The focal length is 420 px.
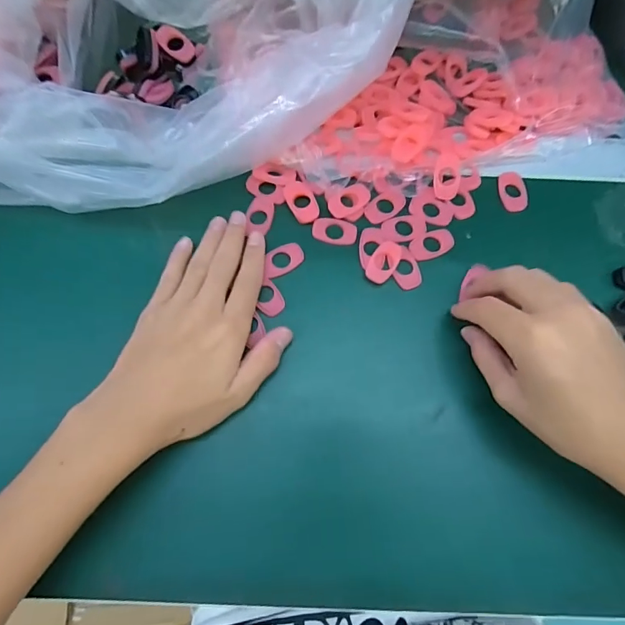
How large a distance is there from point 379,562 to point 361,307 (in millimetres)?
178

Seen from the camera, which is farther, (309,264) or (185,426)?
(309,264)

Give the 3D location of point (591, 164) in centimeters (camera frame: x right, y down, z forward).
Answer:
(21.9, -11.6, 33.2)

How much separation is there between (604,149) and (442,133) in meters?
0.13

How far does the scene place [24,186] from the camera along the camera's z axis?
272 mm

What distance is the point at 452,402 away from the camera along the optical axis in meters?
0.28

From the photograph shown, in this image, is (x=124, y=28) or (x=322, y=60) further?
(x=124, y=28)

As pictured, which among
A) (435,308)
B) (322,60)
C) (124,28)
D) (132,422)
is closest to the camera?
(132,422)

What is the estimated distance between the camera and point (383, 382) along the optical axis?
291 millimetres

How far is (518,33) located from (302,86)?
0.25m

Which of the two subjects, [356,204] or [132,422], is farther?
[356,204]

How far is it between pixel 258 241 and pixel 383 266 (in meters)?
0.09

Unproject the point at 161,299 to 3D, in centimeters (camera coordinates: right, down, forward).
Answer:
(-10.0, -0.9, 28.0)

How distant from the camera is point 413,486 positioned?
11.50 inches

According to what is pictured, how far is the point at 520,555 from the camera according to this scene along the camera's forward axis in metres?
0.28

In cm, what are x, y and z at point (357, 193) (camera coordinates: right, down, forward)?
(3.3, -8.8, 31.3)

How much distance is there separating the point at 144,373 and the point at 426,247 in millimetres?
207

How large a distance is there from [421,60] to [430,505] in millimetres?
350

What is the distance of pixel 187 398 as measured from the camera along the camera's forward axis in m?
0.24

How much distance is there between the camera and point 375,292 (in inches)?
11.80

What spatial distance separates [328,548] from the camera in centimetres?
29.8

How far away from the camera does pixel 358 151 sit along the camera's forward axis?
32.3 centimetres

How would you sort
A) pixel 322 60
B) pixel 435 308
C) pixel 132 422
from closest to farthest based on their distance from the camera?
pixel 132 422
pixel 322 60
pixel 435 308
